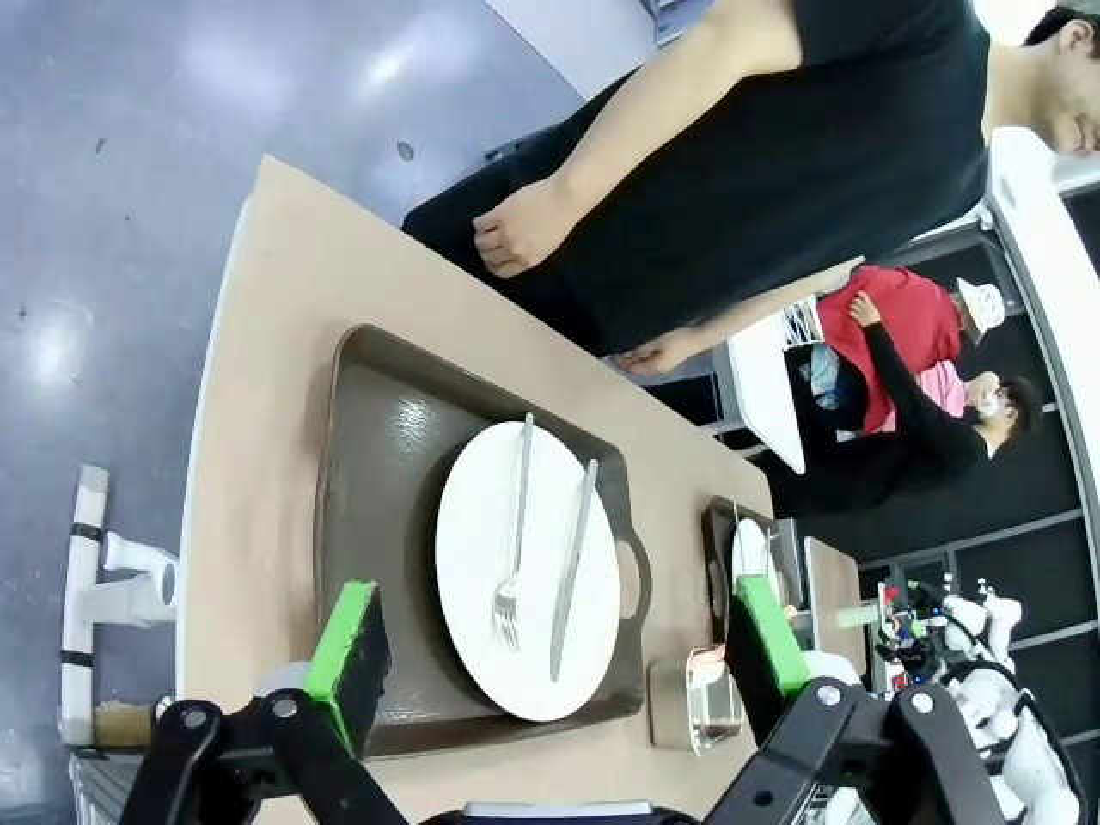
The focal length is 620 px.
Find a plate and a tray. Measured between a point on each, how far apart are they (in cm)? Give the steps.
Plate: at (475, 531), depth ~ 47.0 cm
Tray: at (406, 411), depth ~ 46.7 cm
Gap in the image plane ~ 10.6 cm
Depth gap = 47.0 - 46.7 = 0.3 cm
Total distance = sqrt(gap in the image plane**2 + depth gap**2) = sqrt(10.6**2 + 0.3**2) = 10.6 cm
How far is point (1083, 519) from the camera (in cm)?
281.1
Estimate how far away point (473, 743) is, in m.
0.402
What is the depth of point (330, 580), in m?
0.370
